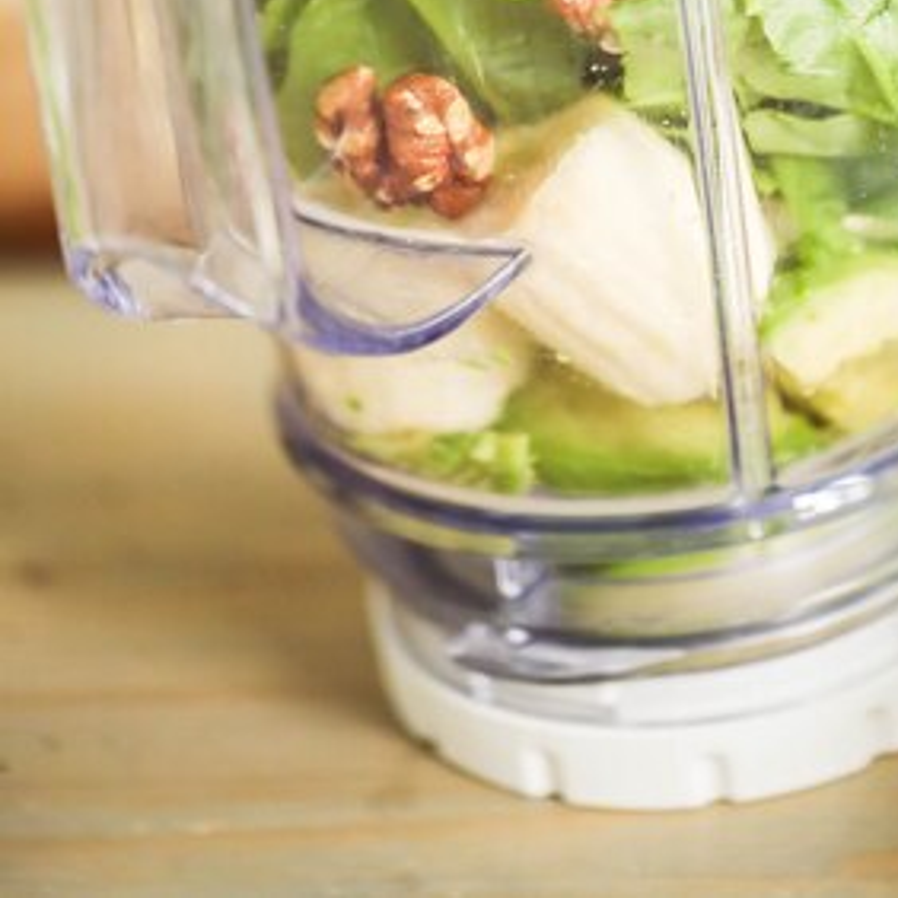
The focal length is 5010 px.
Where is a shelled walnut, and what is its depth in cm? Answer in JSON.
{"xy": [406, 141], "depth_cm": 75.7}
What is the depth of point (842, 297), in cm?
78.0
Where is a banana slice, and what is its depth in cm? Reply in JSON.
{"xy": [619, 256], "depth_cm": 76.3}
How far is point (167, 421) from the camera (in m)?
0.944
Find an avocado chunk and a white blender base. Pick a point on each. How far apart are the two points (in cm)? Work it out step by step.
Avocado chunk: at (632, 437), depth ≈ 78.3 cm
White blender base: at (727, 705), depth ≈ 81.2 cm
Difference across the image ≈ 4.9 cm
Depth difference = 81.2 - 78.3 = 2.9 cm
Total distance = √(difference across the image² + depth difference²) = √(4.9² + 2.9²) = 5.7 cm
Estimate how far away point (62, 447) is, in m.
0.938
